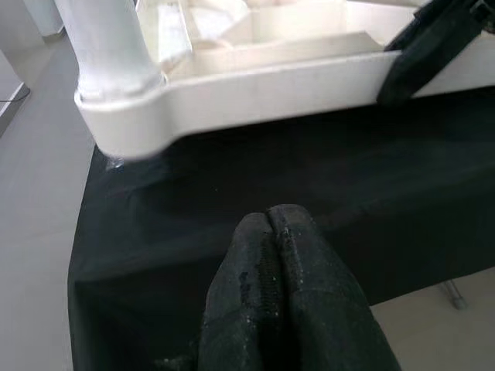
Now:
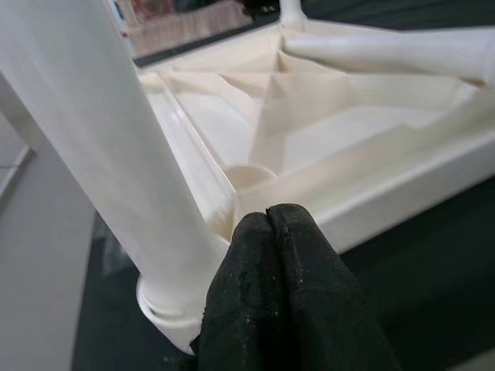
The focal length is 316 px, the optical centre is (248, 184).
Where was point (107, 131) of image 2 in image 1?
out of view
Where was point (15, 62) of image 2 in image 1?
out of view
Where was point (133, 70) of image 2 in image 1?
out of view
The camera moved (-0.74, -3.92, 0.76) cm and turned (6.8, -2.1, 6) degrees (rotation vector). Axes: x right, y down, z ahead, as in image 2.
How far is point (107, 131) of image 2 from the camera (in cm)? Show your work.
Same point in image 1: out of view, so can't triangulate
Estimated depth ≈ 10.4 cm
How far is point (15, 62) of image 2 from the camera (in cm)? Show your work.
Same point in image 1: out of view, so can't triangulate
Estimated depth ≈ 9.5 cm
